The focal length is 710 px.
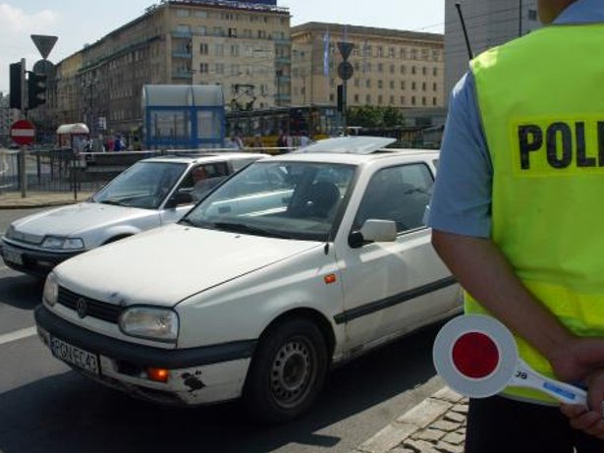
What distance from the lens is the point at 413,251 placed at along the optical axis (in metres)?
4.97

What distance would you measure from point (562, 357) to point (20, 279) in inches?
321

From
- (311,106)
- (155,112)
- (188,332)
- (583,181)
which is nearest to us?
(583,181)

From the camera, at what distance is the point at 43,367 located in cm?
530

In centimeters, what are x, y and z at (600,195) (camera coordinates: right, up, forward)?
(60, 6, 139)

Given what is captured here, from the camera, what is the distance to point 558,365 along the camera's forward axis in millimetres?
1435

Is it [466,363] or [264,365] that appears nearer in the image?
[466,363]

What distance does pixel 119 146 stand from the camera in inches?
1496

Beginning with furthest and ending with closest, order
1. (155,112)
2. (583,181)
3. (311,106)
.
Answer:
1. (311,106)
2. (155,112)
3. (583,181)

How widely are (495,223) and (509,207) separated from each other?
54 millimetres

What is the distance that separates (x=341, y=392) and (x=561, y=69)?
3.60 metres

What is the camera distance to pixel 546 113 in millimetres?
1415

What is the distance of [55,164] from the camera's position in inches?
925

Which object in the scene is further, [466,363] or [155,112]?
[155,112]

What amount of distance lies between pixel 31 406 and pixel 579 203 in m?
4.04

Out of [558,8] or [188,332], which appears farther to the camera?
[188,332]

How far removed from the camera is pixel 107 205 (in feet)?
26.8

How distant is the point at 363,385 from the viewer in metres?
4.83

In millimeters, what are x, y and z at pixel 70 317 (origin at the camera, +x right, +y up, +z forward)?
(-1376, -542, 4295)

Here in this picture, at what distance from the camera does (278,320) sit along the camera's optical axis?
4.09 m

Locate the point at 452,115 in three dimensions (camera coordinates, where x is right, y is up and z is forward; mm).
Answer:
(336, 248, 1556)

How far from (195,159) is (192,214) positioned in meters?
3.11

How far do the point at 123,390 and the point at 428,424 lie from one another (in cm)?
169
